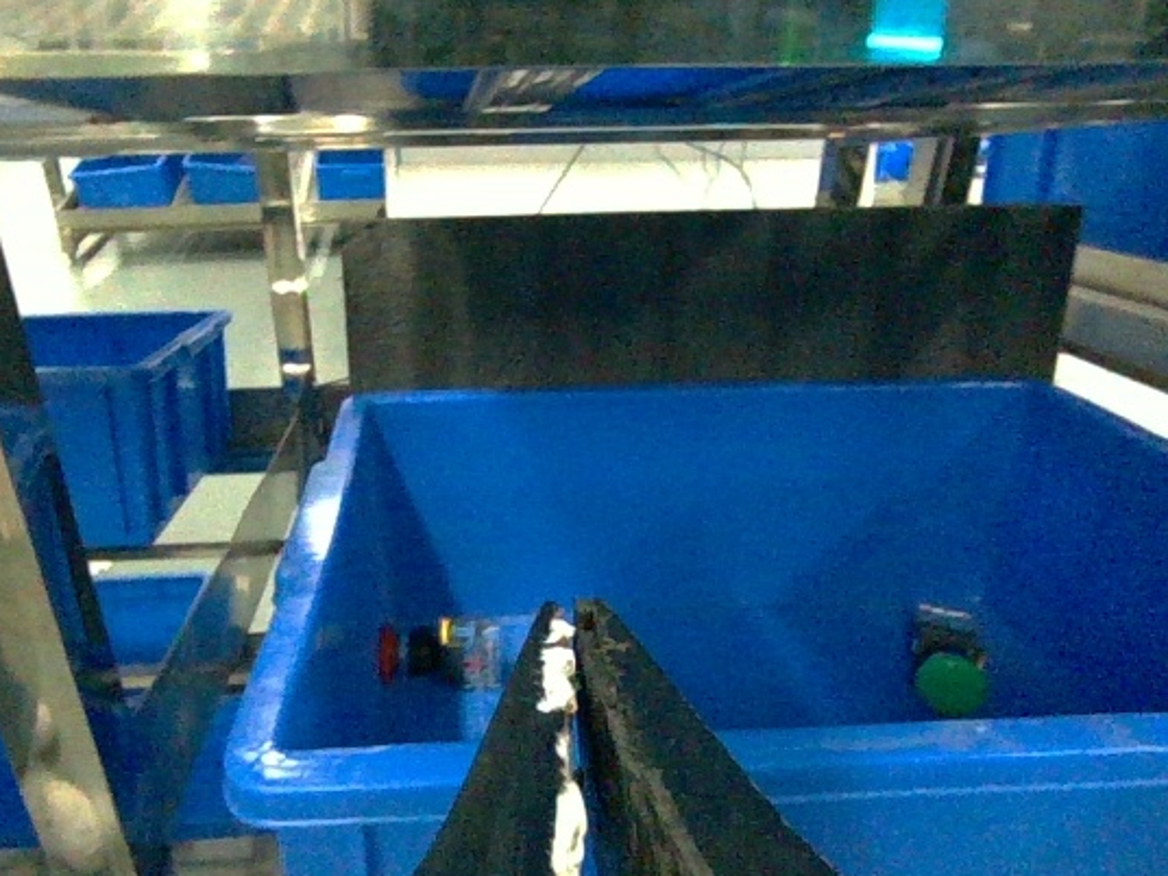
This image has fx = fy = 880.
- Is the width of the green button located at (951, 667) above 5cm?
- Nope
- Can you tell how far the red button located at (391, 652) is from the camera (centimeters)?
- 53.8cm
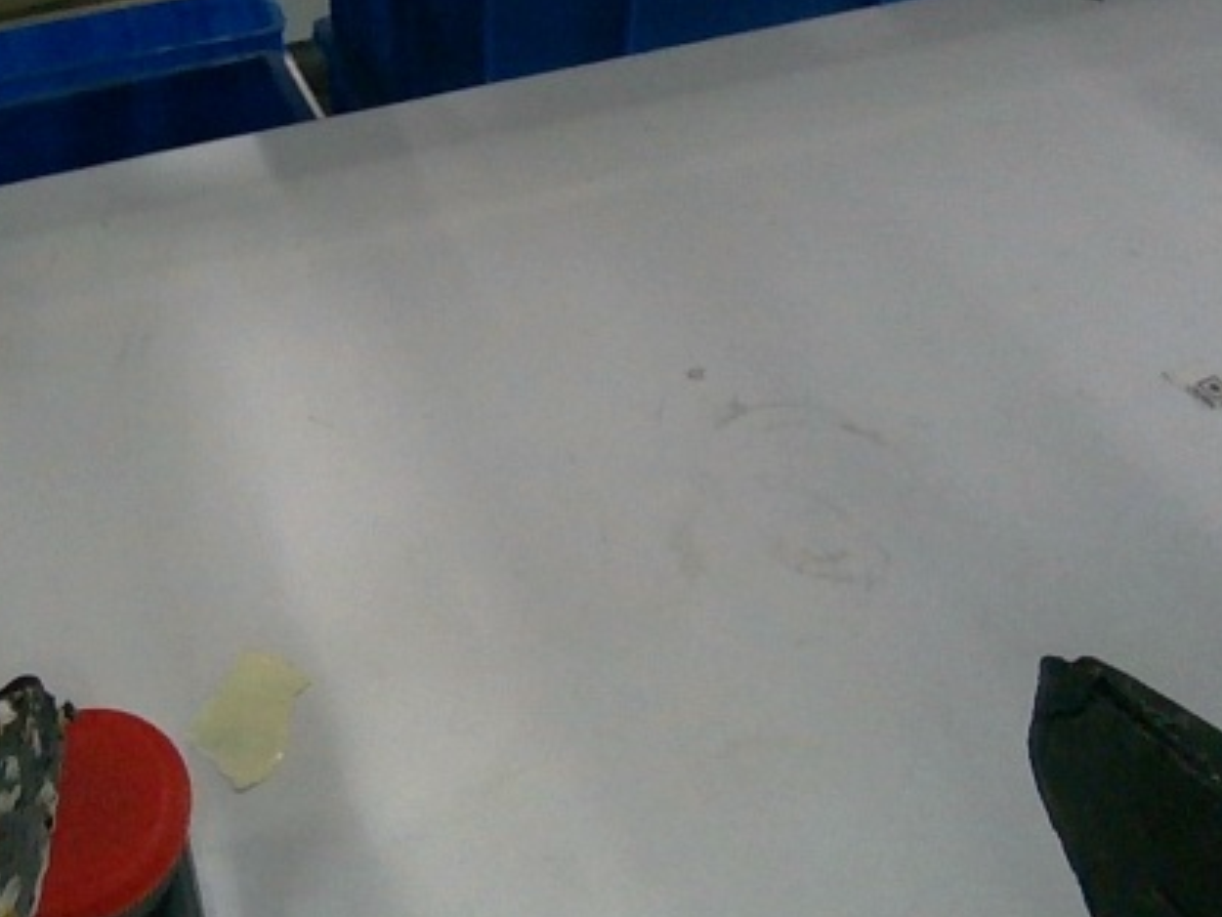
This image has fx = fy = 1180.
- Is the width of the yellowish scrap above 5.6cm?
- Nope
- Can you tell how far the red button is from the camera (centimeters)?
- 19.8cm
